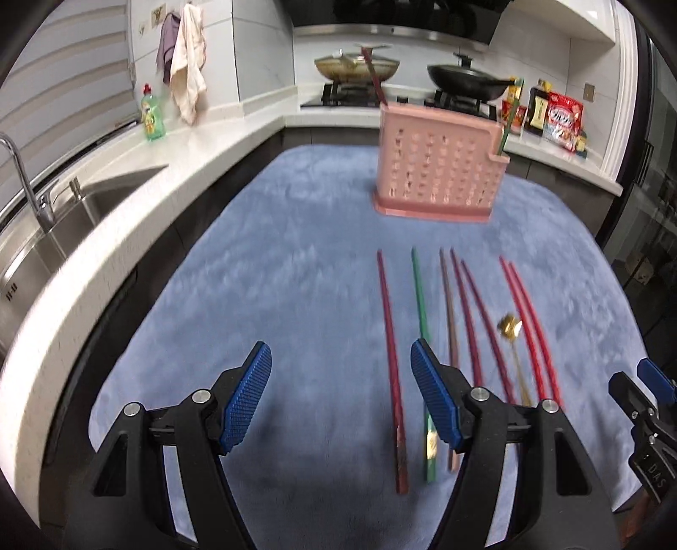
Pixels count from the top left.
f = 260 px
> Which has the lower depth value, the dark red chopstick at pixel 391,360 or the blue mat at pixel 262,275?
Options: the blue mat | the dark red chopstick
the dark red chopstick
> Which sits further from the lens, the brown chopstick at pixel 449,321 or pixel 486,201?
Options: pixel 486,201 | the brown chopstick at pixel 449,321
pixel 486,201
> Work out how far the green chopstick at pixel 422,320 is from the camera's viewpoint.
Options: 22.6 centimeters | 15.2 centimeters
22.6 centimeters
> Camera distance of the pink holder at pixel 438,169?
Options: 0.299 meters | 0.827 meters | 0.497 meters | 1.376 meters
0.299 meters
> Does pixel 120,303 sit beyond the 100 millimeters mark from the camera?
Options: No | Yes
Yes
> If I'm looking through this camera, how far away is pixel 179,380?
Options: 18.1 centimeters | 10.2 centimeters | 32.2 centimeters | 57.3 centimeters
18.1 centimeters
